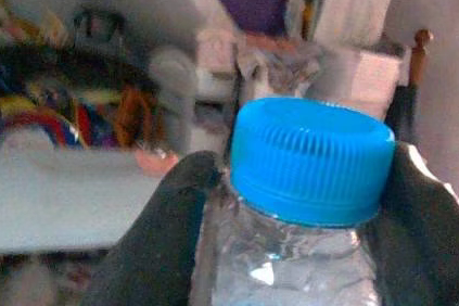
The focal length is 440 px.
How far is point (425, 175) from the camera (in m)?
0.08
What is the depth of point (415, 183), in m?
0.08
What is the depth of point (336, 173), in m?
0.07
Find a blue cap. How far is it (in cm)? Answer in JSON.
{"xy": [313, 162], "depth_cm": 7.2}
